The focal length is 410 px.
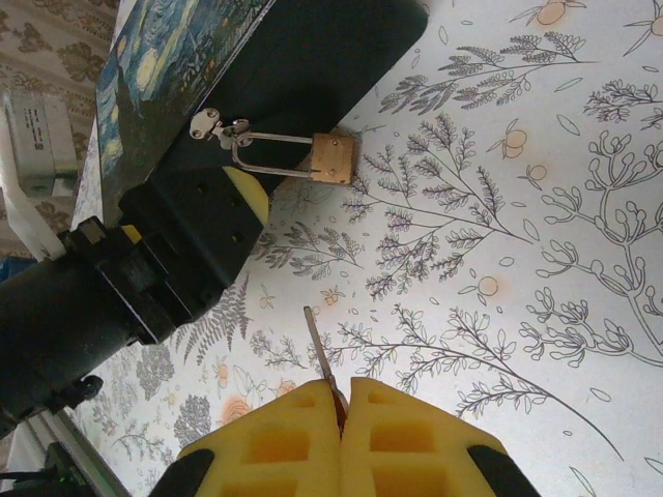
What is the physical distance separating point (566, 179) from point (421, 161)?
0.074 m

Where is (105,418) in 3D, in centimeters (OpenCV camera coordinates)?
(-25.0, 18.6, 43.6)

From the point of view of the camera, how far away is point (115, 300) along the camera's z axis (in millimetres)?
181

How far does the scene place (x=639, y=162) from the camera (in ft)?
0.505

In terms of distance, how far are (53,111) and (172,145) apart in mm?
59

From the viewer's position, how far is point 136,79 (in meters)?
0.291

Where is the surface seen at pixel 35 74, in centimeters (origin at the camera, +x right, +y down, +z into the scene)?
(-48.5, -28.3, 64.9)

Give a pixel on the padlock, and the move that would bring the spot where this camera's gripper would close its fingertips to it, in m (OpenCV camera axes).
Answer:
(334, 157), offset (-0.001, -0.089, 0.148)

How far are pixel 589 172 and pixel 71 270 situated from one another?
0.744 feet

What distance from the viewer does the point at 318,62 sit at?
8.59 inches

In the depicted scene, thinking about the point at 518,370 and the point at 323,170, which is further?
the point at 323,170

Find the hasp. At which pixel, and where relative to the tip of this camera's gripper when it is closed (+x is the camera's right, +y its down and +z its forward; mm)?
(207,126), offset (-71, -102, 127)

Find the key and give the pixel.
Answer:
(319, 357)

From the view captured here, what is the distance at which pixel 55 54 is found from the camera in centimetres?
66.7

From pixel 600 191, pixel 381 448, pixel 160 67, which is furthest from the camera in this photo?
pixel 160 67

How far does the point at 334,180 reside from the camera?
9.52 inches

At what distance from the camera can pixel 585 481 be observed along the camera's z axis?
14.9 cm

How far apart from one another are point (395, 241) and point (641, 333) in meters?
0.115

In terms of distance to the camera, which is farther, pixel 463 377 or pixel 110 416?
pixel 110 416

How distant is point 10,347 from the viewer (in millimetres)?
158
